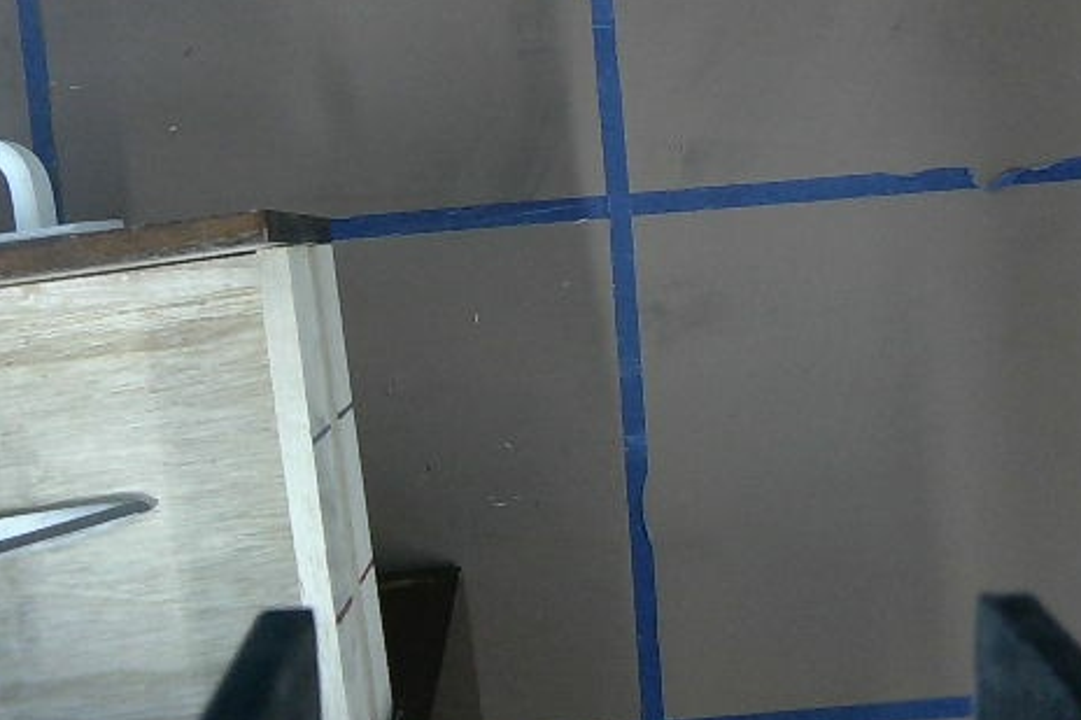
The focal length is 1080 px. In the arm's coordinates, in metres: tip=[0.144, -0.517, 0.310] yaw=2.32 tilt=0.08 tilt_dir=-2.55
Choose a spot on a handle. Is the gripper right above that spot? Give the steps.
Handle: at (24, 171)
Going straight down, the gripper lands at: (585, 348)
Gap right in the image ≈ -0.166 m
Gap up in the image ≈ 0.077 m
Image right, in the arm's axes = (cos(yaw), sin(yaw)) = (cos(2.32), sin(2.32)) = (-0.681, 0.732)
Image up, in the arm's axes = (-sin(yaw), cos(yaw)) = (-0.732, -0.681)
Move = gap right × image right + gap up × image up = -0.166 × (-0.681, 0.732) + 0.077 × (-0.732, -0.681) = (0.057, -0.174) m
Goal = tip + move = (0.144, -0.517) + (0.057, -0.174) = (0.201, -0.691) m
Distance to move = √(0.057² + (-0.174)²) = 0.183 m
Lined up (within 0.02 m)? 0.183 ≥ 0.02, so no
